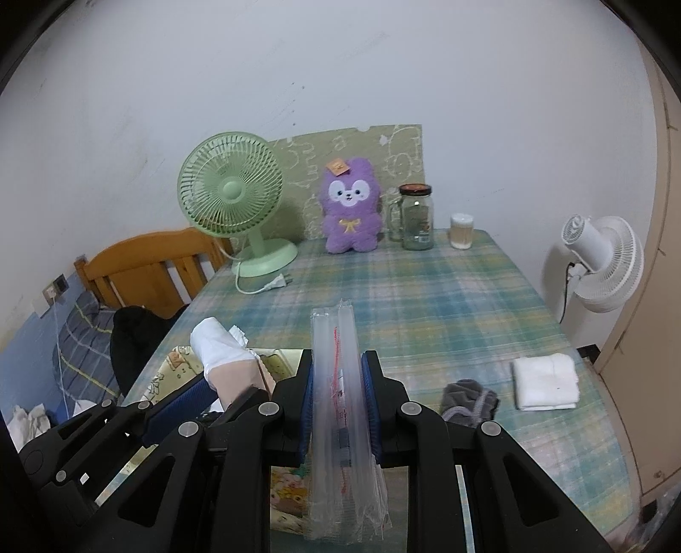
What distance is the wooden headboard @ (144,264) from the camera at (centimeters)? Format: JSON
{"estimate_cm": 77.0}

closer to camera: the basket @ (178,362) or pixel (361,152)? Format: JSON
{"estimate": "basket @ (178,362)"}

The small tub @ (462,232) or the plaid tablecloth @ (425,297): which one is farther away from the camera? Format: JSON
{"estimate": "small tub"}

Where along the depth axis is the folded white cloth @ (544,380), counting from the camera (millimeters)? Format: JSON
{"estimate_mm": 223}

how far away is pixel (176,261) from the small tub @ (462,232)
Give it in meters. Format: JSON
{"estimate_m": 0.852}

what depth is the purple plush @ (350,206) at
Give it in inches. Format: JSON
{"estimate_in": 21.9}

